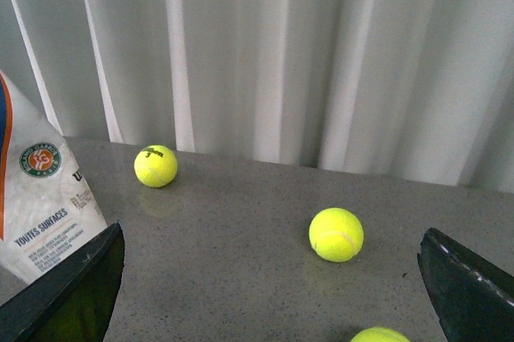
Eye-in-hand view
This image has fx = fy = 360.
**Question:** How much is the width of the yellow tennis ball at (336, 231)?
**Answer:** Looks like 6.6 centimeters.

